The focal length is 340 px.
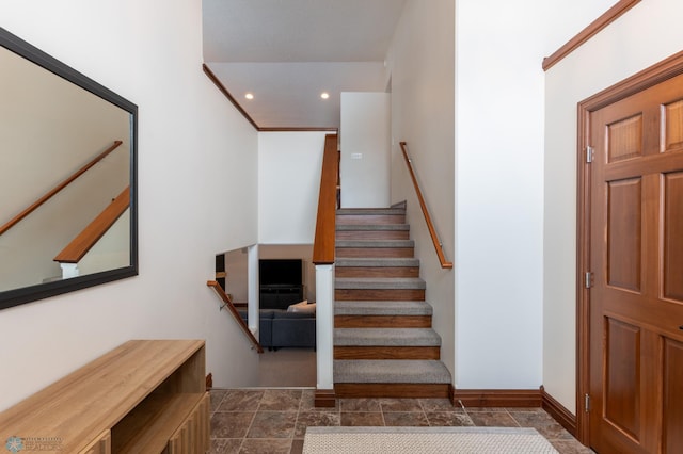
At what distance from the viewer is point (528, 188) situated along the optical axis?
2398 mm

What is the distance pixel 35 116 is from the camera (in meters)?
1.29

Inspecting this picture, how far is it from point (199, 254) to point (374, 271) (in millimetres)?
1733

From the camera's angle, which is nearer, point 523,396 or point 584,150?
point 584,150

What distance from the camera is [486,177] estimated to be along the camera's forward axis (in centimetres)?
241

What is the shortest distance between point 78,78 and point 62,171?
422 mm

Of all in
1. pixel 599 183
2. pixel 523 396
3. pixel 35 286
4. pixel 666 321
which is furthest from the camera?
pixel 523 396

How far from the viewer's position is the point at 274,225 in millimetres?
4926

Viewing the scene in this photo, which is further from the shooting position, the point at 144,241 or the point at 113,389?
the point at 144,241

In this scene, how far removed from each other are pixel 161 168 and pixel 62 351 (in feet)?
3.99

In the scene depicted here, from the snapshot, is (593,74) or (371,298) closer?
(593,74)

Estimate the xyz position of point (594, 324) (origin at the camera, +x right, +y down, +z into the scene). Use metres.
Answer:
(1.48, 0.57, 1.98)

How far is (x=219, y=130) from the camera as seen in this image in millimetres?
3293

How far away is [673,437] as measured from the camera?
60.8 inches

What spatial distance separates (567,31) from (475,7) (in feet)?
2.13

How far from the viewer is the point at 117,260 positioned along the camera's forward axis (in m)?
1.79

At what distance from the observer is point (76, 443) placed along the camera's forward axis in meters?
1.00

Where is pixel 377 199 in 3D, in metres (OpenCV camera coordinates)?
(0.60, -0.46, 5.72)

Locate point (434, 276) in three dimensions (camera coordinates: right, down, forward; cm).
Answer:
(82, 44, 297)

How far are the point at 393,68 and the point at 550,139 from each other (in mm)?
3325

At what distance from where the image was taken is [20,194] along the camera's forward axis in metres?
1.23

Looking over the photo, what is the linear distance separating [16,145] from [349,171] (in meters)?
4.73

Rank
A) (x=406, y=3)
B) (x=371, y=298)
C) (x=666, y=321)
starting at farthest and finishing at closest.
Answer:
1. (x=406, y=3)
2. (x=371, y=298)
3. (x=666, y=321)
